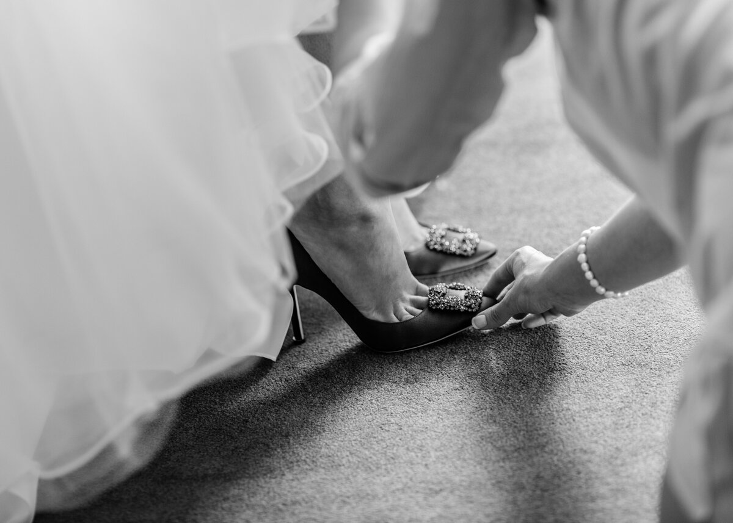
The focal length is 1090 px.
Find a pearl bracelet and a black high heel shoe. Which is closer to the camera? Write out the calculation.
Pearl bracelet: pixel (587, 266), depth ≈ 104.1 cm
Black high heel shoe: pixel (371, 328), depth ≈ 119.5 cm
Depths: 104.1 < 119.5
Closer: pearl bracelet
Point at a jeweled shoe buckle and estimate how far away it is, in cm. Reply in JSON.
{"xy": [454, 300], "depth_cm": 121.3}
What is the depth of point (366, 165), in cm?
87.3
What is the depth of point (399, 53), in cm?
81.9
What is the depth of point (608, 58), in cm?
76.5
